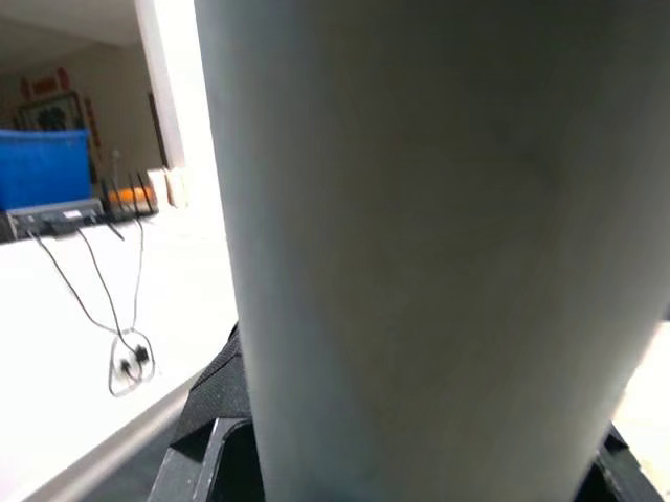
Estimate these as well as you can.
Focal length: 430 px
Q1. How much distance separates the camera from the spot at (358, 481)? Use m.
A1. 0.061 m

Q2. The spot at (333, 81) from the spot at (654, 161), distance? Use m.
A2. 0.035 m

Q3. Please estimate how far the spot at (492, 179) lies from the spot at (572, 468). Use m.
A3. 0.048 m

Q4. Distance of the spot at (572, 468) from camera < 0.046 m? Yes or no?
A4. No

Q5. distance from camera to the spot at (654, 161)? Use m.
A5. 0.045 m

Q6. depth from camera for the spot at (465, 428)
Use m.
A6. 0.054 m

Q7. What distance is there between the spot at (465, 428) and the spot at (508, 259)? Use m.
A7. 0.023 m

